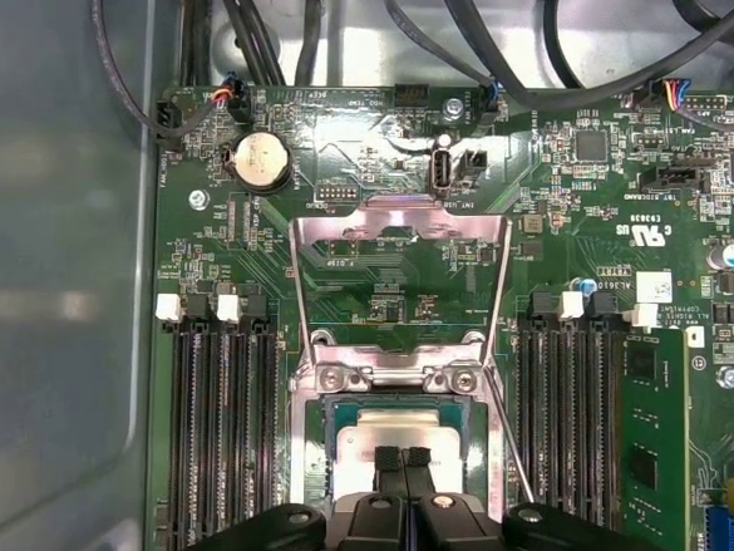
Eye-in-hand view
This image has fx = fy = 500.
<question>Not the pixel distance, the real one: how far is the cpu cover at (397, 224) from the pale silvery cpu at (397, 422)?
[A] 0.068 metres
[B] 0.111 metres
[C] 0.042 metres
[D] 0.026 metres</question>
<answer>[A] 0.068 metres</answer>
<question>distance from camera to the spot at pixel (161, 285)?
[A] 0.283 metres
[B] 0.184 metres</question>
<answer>[B] 0.184 metres</answer>
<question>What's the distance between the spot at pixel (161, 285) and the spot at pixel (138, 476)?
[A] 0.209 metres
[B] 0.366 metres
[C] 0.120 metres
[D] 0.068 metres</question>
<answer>[D] 0.068 metres</answer>
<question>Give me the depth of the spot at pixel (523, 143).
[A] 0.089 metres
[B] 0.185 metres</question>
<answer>[B] 0.185 metres</answer>
